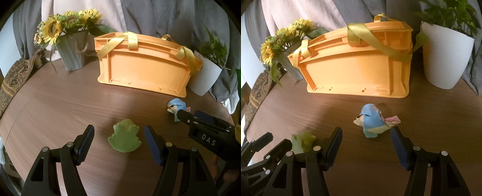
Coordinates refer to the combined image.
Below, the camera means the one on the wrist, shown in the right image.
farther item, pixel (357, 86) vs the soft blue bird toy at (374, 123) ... Pixel (357, 86).
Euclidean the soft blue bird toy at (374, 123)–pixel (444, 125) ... 0.138 m.
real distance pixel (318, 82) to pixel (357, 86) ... 0.115 m.
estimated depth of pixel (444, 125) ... 0.140 m.
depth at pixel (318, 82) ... 0.261 m.
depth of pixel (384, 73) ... 0.181 m.
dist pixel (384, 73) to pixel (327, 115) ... 0.152 m.
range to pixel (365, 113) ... 0.157 m.
